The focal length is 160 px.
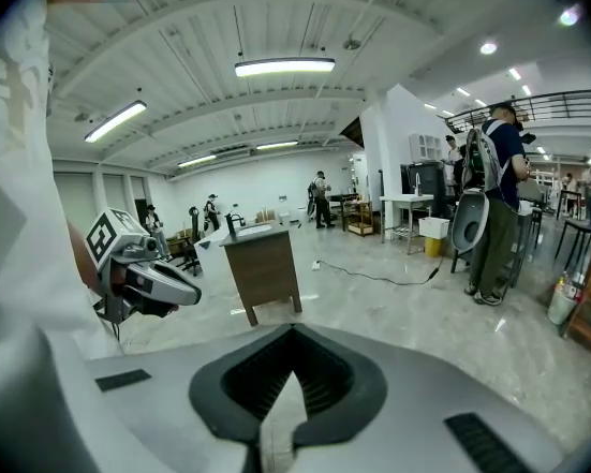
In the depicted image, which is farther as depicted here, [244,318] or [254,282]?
[244,318]

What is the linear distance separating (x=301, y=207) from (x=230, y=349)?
4448 millimetres

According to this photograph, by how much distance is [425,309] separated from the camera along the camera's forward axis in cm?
103.3

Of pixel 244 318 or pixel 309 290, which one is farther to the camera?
pixel 309 290

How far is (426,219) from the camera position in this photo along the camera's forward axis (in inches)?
70.32

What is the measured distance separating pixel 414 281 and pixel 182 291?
6.222 ft

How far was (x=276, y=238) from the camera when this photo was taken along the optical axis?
112.7 cm

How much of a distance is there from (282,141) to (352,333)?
16.376 feet

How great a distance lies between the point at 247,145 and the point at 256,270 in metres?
4.501

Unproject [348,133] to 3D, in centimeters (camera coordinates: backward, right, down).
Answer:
(-438.9, 160.2, -316.9)

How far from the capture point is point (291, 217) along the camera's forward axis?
4.997 m

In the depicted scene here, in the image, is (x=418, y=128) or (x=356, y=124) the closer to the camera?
(x=418, y=128)

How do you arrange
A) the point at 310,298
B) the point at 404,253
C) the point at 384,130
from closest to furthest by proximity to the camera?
the point at 310,298
the point at 404,253
the point at 384,130

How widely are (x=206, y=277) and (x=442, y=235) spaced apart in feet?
11.028

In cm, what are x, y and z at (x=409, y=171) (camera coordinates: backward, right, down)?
(-245.1, 202.8, -118.9)

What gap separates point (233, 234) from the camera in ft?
4.278

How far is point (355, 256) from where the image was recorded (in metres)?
2.264

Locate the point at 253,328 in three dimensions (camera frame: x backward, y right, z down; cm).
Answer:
(-120.1, -34.8, 76.3)

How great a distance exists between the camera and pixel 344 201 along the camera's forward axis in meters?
3.699

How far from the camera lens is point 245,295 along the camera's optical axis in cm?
114.9

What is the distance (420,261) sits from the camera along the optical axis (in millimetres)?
1762

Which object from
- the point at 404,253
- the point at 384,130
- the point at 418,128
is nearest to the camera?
the point at 404,253

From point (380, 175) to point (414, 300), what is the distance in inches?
111.97
